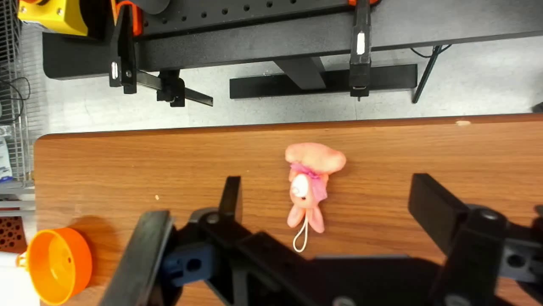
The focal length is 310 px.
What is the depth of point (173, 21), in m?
0.37
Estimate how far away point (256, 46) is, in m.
0.35
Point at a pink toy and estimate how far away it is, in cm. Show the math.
Location: (315, 160)
Opposite edges: (315, 143), (317, 232)
Size in the image = √((317 − 315)² + (232 − 143)²) = 89 px
Real size ≈ 9.3 cm
Depth = focal length × real size / size in the image = 310 × 9.3 / 89 = 32.4 cm
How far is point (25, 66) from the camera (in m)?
1.45
